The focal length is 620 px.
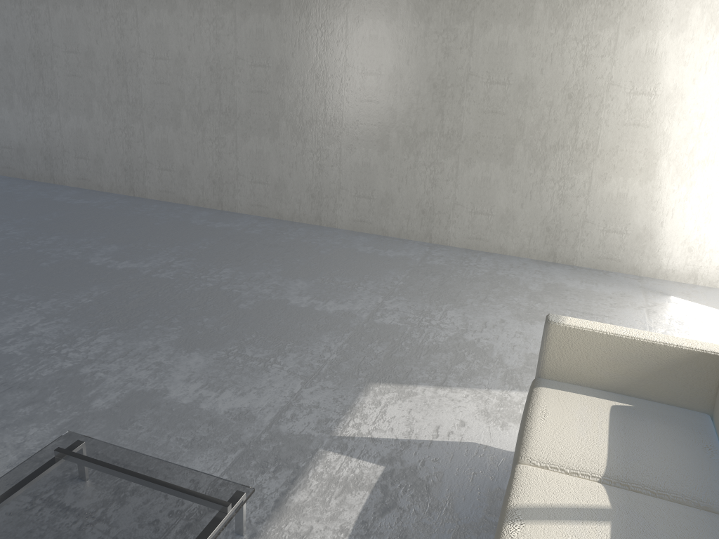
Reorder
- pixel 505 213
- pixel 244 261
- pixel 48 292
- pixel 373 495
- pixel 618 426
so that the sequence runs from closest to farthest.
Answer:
pixel 618 426 → pixel 373 495 → pixel 48 292 → pixel 244 261 → pixel 505 213

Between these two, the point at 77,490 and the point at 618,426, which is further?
the point at 618,426

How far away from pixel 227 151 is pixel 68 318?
259 cm

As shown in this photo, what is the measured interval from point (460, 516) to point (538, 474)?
0.47 meters

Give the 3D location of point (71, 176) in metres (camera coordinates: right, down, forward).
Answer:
(-2.92, -0.95, 6.33)

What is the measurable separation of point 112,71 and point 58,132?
37.5 inches

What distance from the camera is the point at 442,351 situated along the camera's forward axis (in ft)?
10.9

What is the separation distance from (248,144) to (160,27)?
1.28 m

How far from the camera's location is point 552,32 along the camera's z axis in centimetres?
441

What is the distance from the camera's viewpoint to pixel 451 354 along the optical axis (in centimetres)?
329

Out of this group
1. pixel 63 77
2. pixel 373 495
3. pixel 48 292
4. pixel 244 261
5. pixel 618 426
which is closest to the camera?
pixel 618 426

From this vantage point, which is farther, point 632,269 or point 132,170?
point 132,170

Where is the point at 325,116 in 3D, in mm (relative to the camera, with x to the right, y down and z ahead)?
(-284, -1273, 5191)

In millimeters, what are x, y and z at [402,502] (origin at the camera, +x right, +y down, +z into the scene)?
(151, 819, 2185)

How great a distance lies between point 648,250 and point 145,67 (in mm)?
4537

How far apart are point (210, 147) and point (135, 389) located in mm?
3327

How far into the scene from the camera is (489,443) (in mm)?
2551

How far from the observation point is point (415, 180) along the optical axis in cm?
508

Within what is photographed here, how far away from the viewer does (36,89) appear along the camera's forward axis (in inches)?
242

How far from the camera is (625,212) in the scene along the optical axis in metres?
4.60

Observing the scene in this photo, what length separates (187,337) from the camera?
3294mm

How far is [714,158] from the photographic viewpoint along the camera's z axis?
4293 millimetres

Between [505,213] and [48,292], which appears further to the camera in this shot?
[505,213]
